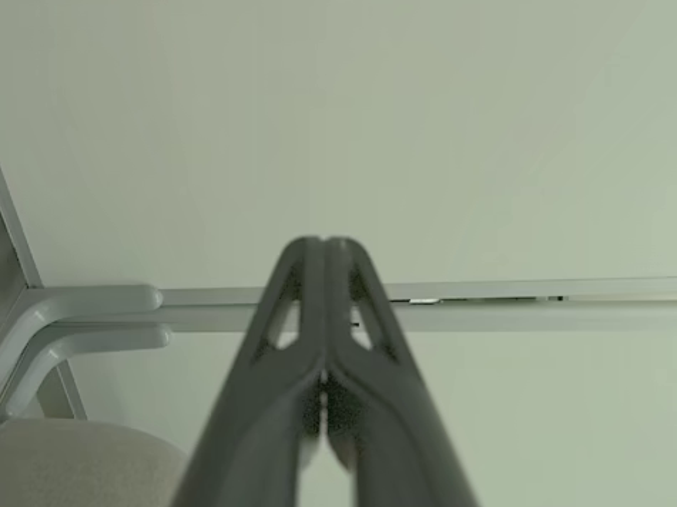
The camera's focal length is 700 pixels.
nearest pick (point 603,443, point 311,158) ... Point 311,158.
point 170,429 depth (from camera) ... 1.070 m.
distance camera to point 173,325 ... 0.944 m.
